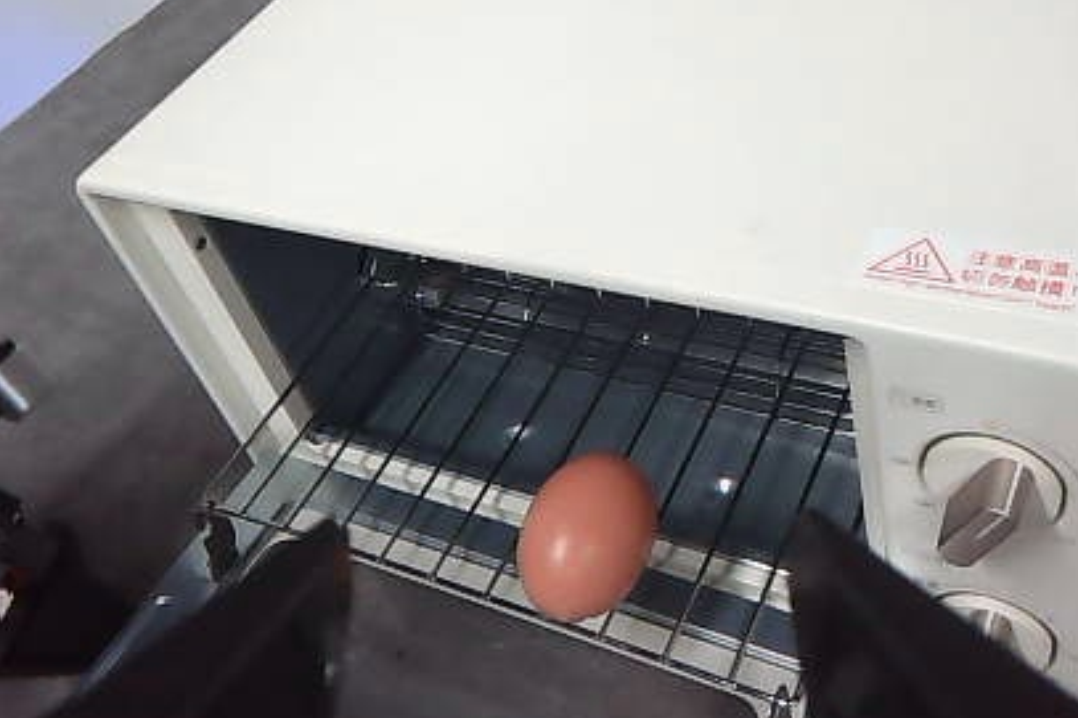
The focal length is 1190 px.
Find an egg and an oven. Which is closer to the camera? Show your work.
Egg: at (589, 523), depth ≈ 41.9 cm
Oven: at (801, 215), depth ≈ 33.4 cm
Compare the depths: 33.4 < 41.9
Closer: oven
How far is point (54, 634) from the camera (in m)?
0.540
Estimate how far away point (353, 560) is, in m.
0.535
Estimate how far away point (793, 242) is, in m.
0.326
